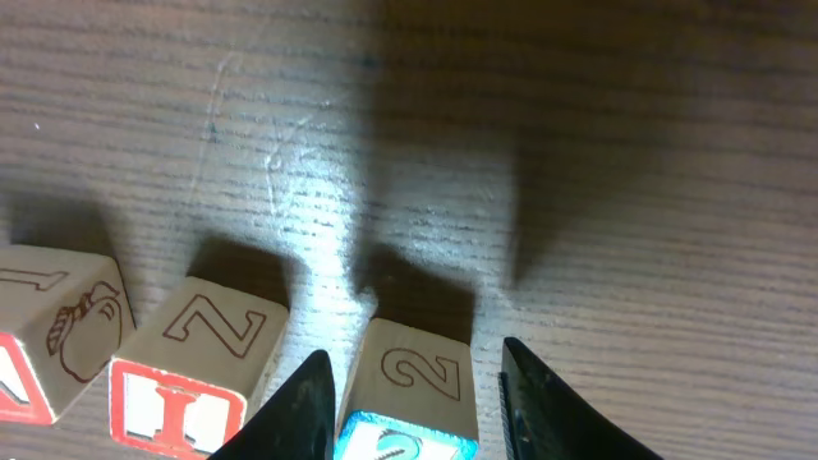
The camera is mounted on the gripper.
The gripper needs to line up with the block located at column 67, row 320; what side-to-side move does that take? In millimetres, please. left: 78 millimetres
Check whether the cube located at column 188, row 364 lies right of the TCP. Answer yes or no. no
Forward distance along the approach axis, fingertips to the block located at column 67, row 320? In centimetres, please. about 0.5 centimetres
